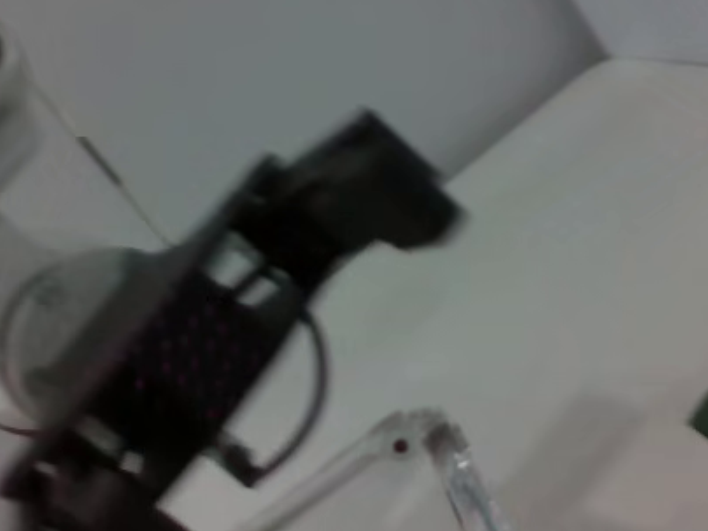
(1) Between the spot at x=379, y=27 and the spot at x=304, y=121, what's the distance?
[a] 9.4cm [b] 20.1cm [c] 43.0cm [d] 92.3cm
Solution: a
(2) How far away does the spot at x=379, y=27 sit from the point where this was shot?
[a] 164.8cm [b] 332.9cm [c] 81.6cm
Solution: c
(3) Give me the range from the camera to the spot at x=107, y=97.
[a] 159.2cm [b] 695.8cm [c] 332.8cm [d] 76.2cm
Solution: d
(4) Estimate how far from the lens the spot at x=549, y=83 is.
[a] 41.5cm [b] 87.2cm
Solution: b
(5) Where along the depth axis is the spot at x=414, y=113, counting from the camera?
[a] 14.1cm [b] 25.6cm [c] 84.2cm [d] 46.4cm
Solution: c
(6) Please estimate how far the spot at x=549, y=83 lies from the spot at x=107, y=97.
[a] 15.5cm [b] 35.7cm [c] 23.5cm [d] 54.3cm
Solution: b
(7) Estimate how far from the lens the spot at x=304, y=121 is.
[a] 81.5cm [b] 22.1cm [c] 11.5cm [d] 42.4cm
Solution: a
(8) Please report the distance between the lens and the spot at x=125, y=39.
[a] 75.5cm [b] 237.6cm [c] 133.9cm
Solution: a
